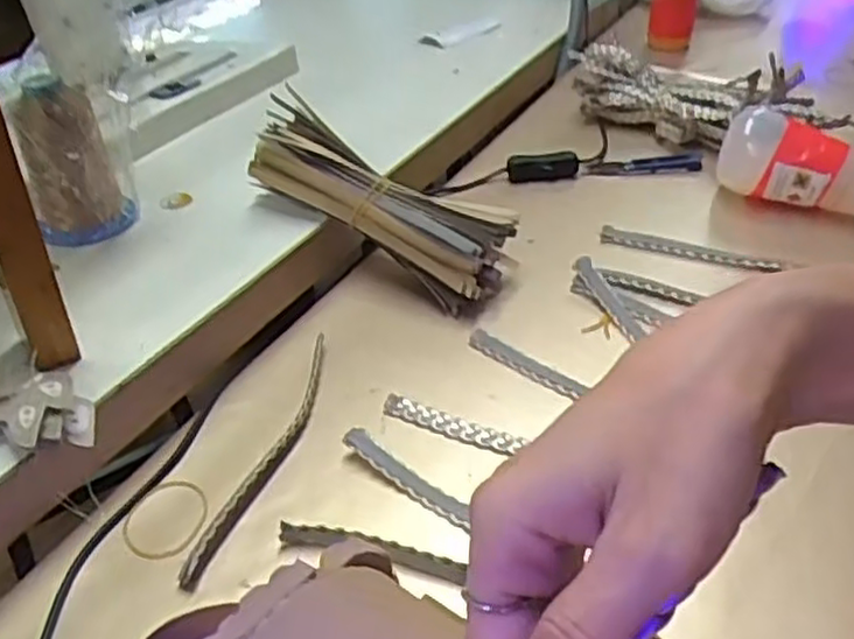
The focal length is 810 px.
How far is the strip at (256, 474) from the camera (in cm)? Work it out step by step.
Opposite edges: (325, 349), (182, 591)
Real size ~ 15.8 cm
Size in the image = sqrt((325 - 182)**2 + (591 - 349)**2) = 281 px
Depth = focal length * real size / size in the image = 810 * 15.8 / 281 = 45.5 cm
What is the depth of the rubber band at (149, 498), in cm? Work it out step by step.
Opposite edges: (199, 487), (134, 555)
Real size ~ 5.0 cm
Size in the image = sqrt((199 - 134)**2 + (555 - 487)**2) = 94 px
Depth = focal length * real size / size in the image = 810 * 5.0 / 94 = 43.1 cm
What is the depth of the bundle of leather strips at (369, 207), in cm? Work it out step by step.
Opposite edges: (258, 134), (501, 275)
Real size ~ 20.4 cm
Size in the image = sqrt((501 - 258)**2 + (275 - 134)**2) = 281 px
Depth = focal length * real size / size in the image = 810 * 20.4 / 281 = 58.8 cm
